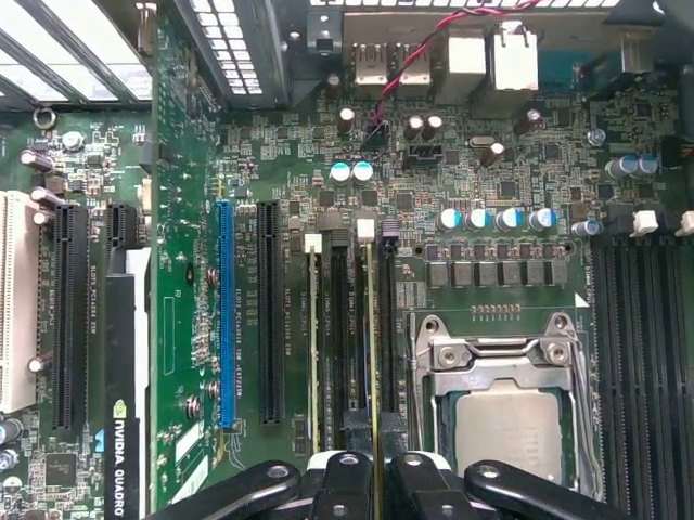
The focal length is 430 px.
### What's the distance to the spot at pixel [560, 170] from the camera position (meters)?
approx. 0.190 meters

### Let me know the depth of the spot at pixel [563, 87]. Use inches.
approx. 7.5 inches

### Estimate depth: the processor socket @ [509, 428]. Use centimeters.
approx. 17.5 centimeters

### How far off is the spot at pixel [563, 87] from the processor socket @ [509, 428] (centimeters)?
approx. 15.1 centimeters

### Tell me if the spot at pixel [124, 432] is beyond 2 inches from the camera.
yes

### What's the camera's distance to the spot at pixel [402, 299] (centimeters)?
approx. 18.3 centimeters

